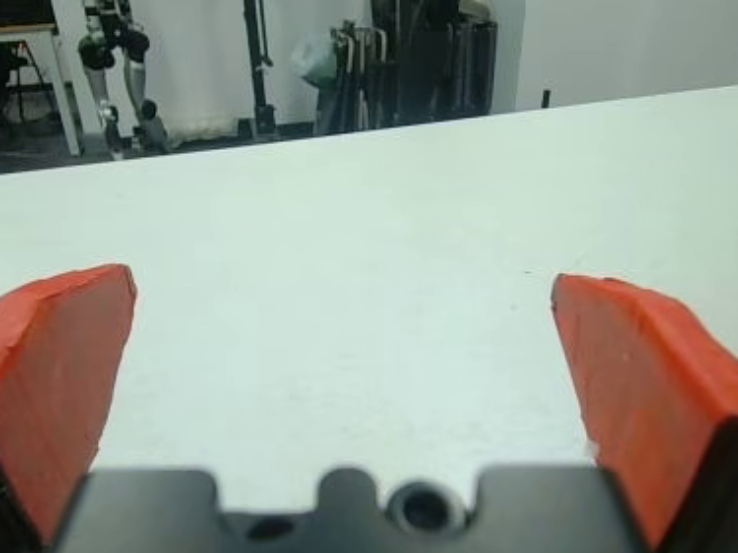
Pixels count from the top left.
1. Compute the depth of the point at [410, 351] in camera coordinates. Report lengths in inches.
10.6 in
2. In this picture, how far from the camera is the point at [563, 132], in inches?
24.6 in
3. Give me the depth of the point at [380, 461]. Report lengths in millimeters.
206 mm
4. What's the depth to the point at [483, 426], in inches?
8.7 in
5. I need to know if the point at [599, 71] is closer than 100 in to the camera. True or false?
true
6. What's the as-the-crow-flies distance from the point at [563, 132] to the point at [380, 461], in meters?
0.508 m
